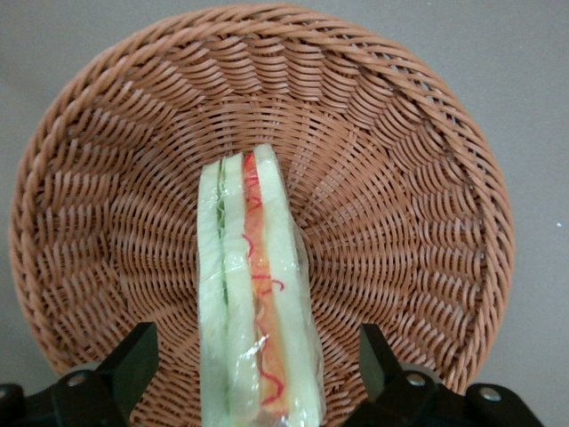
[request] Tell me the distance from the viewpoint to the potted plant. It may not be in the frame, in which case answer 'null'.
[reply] null
[request] Locate the sandwich with one point. It may not be in the frame, in which case answer 'null'.
[reply] 257,293
[request] How far off is the spot at 408,318 from whoever took this picture?
[reply] 0.244 meters
[request] Do you have the basket in sight? (Y/N)
[reply] Y
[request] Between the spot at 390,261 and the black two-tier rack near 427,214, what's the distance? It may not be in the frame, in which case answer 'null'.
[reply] null
